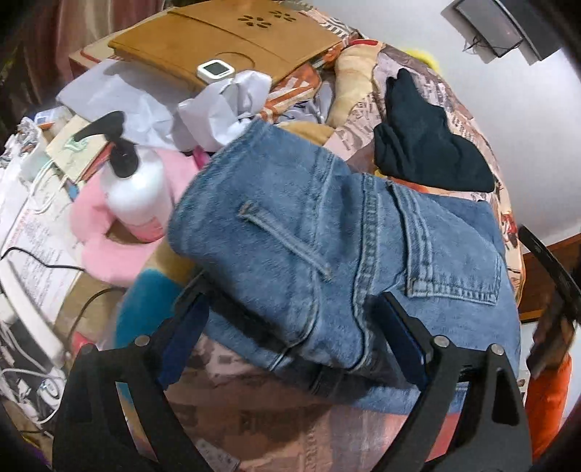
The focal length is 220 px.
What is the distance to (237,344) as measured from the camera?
0.10 m

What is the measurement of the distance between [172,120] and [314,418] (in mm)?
367

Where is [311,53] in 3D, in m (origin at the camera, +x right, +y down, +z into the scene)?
(0.041, -0.382, 0.353)

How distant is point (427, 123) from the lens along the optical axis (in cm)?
35.3

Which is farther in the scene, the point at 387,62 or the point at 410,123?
the point at 387,62

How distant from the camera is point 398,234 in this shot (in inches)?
4.91

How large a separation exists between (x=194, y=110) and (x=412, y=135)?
1.099 feet

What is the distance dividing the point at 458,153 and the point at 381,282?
35.5 cm

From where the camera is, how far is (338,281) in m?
0.11

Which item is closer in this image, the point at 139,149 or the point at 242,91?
the point at 139,149

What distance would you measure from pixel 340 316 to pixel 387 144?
27.1cm

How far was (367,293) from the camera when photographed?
0.347 ft

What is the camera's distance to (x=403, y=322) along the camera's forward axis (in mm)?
80

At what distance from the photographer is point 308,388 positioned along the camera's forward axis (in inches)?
3.83

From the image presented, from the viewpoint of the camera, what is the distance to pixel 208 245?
88 millimetres

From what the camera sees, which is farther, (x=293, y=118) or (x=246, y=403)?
(x=293, y=118)

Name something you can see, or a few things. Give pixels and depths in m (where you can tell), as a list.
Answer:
- pink plush cushion (105, 250): 0.194 m
- blue jeans (327, 254)
- wooden lap desk (232, 40)
- white pump bottle (133, 185): 0.152 m
- small white clock (216, 70): 0.225 m

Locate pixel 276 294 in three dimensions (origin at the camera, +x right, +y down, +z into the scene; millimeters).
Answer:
(-6, 25, 90)
